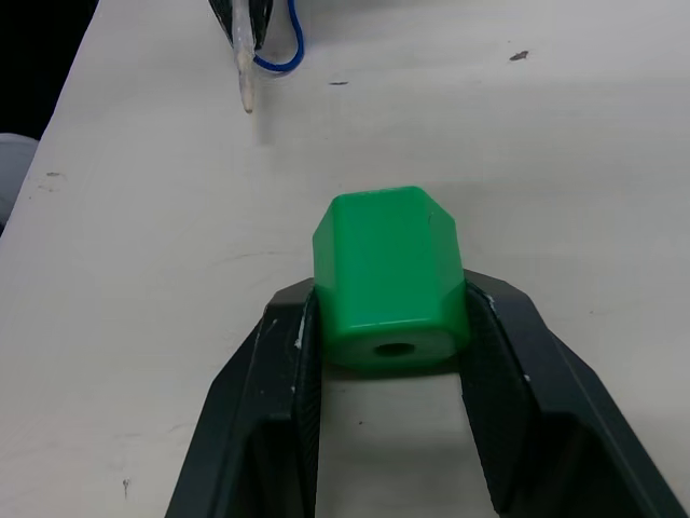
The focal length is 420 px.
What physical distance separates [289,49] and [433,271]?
0.371ft

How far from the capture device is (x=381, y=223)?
0.271ft

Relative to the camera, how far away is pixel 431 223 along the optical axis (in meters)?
0.081

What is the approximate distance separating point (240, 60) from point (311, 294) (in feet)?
0.255

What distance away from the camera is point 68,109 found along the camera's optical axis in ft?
0.496

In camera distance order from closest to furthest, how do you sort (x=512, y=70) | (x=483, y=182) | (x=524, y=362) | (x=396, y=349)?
(x=524, y=362)
(x=396, y=349)
(x=483, y=182)
(x=512, y=70)

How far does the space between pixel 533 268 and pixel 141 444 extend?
0.316 ft

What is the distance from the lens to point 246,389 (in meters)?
0.063

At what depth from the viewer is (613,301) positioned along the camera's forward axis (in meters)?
0.095

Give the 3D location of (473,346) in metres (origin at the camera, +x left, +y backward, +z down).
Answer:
(-0.024, -0.077, 0.017)

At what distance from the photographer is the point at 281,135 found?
13.3cm

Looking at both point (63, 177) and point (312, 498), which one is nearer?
point (312, 498)

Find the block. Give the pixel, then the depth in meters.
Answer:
[390,283], 0.076 meters

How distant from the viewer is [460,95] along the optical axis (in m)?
0.134

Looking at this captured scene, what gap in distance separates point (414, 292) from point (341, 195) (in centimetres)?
2.6

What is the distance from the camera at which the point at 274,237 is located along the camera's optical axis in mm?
114

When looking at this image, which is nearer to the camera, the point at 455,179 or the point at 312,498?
the point at 312,498

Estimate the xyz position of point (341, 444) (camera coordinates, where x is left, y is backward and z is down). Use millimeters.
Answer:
(1, -86, 38)
